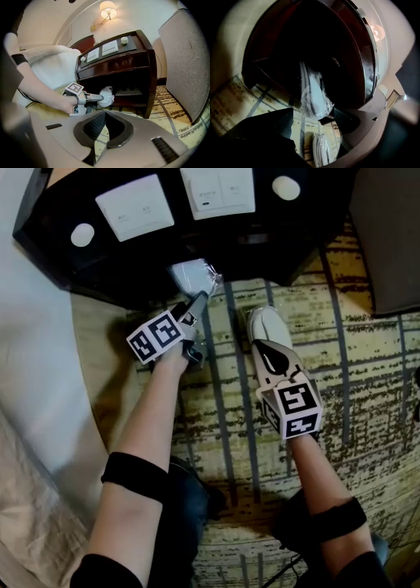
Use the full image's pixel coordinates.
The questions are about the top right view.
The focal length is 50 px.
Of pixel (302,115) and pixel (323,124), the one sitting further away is pixel (323,124).
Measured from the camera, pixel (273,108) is 14 cm away.
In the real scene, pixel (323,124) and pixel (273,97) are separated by 34 cm, point to point.
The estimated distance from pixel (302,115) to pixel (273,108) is 14 cm.
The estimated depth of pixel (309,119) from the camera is 24 cm.
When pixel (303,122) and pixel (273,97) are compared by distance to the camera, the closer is pixel (273,97).
